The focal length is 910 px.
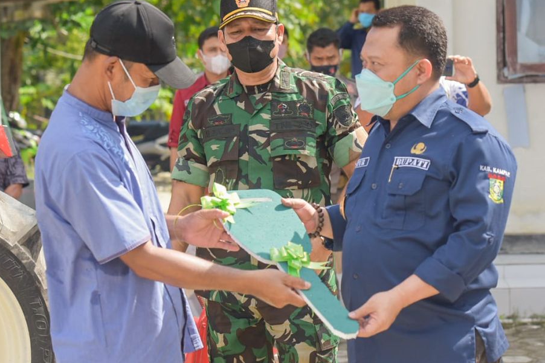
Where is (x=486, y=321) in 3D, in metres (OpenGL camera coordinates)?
(0.63, -0.42, -2.68)

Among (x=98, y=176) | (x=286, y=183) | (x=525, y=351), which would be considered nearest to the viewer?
(x=98, y=176)

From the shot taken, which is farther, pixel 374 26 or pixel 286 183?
pixel 286 183

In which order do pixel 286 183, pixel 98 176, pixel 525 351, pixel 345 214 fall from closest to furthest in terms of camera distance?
pixel 98 176, pixel 345 214, pixel 286 183, pixel 525 351

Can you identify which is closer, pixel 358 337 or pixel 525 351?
pixel 358 337

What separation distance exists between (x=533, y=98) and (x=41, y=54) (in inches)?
385

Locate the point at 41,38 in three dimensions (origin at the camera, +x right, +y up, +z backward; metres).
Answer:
(-3.42, 2.12, -13.49)

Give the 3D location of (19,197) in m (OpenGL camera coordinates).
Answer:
(-1.71, -0.11, -6.11)

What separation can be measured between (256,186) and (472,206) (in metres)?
1.22

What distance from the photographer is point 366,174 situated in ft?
9.41

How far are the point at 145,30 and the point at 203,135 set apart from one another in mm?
1202

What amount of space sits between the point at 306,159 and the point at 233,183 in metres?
0.31

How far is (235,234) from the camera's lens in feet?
9.23

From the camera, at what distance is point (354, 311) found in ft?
8.68

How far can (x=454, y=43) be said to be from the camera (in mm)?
6879

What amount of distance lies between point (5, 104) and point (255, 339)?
907 centimetres

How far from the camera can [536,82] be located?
6.84 metres

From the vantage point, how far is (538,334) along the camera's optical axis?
20.5 feet

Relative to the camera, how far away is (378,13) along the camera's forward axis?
287cm

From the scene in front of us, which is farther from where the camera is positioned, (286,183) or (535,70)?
(535,70)

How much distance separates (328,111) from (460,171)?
113 centimetres

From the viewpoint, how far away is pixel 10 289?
12.6 feet

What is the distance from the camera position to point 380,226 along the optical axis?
273 centimetres
